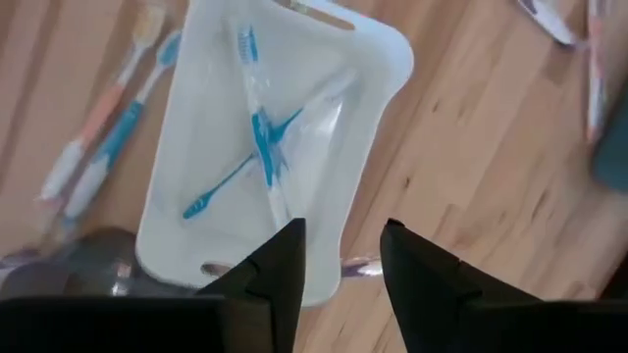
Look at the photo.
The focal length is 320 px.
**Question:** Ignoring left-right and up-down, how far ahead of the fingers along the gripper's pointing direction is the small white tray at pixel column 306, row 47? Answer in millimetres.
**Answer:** 180

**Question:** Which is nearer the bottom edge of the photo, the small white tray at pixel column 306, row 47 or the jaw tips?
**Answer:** the jaw tips

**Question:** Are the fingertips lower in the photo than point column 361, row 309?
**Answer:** no

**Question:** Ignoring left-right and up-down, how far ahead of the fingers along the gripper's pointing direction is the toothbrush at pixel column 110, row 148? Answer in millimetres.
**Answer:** 151

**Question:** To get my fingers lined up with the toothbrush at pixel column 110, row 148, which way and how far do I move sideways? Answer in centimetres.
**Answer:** left: 17.5

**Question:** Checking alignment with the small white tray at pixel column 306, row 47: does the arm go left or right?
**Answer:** left

